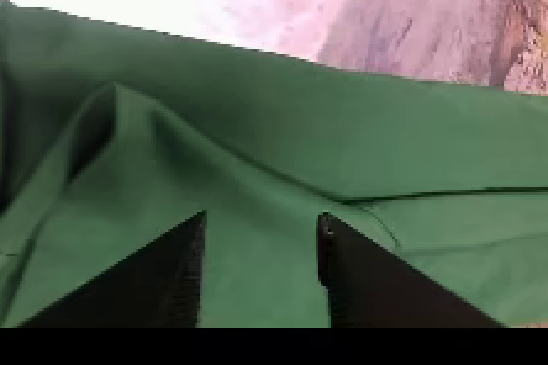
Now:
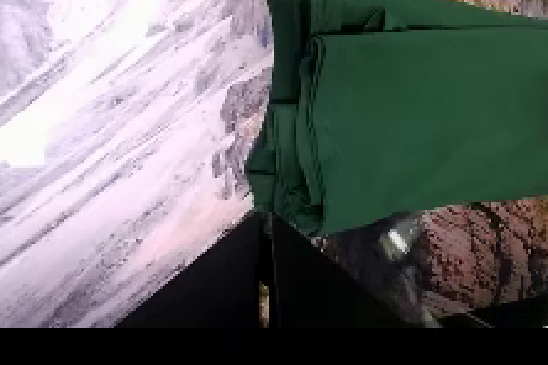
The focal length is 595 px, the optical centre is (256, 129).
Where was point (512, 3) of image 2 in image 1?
out of view
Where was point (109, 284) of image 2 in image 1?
out of view
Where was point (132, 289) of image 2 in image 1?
out of view
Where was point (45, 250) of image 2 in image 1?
out of view
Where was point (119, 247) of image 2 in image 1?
out of view
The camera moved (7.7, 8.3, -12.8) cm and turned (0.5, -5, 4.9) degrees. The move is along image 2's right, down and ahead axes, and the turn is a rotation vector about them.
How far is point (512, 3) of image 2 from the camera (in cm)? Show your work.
In image 1: out of view, so can't triangulate
Depth by eye ≈ 55.5 cm
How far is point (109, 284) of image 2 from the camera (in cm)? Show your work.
In image 1: out of view, so can't triangulate
Depth by eye ≈ 46.2 cm
